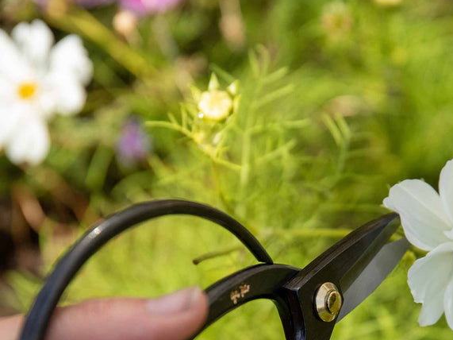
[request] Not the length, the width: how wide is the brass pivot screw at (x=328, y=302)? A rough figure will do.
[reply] 13 mm
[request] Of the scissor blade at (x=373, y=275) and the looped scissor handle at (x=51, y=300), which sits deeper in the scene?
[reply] the scissor blade
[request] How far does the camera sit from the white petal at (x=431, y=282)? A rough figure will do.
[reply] 280 mm
